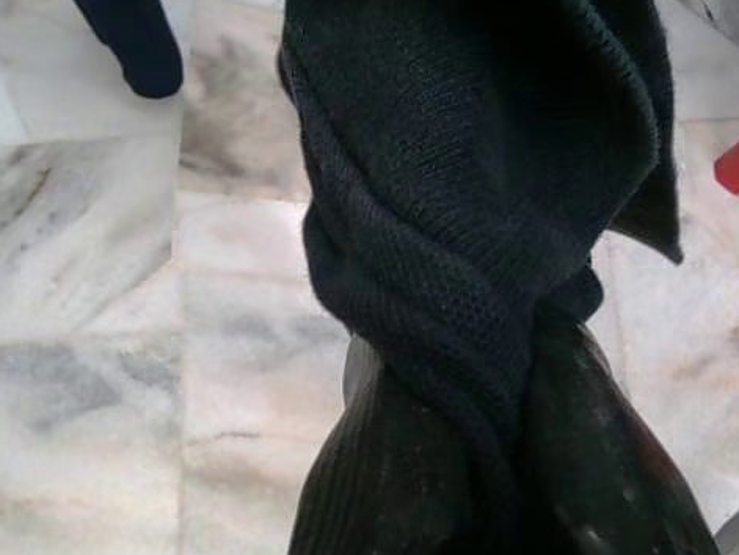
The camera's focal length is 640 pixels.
<question>How far is the surface at [72, 334] from where the picture was taken, in centimetres? Digits only.</question>
<answer>86.7</answer>
<question>If you measured straight from the surface at [499, 54] to the surface at [71, 453] with a ruler, what would you get, in centimetres? Digits only.</question>
<answer>87.2</answer>
<question>Which object, the surface at [499, 54] or the surface at [71, 453], has more distance to the camera?</question>
<answer>surface at [71, 453]</answer>
<question>If I'm looking through this camera, how far away is the surface at [466, 364], in centimetres? Digits only.</question>
<answer>5.8</answer>
<question>is the surface at [131, 101] closer than 70cm to the camera</question>
<answer>no</answer>
<question>Calculate the distance from the surface at [131, 101] to the surface at [328, 60]. Use centimetres. Digits only.</question>
<answer>100.7</answer>
<question>Checking: how far is the surface at [579, 36] from the surface at [466, 364], in centimetres? Digits only.</question>
<answer>3.7</answer>
<question>Can you tell how far the surface at [328, 60] is from the camera, in centimetres? Digits only.</question>
<answer>7.1</answer>
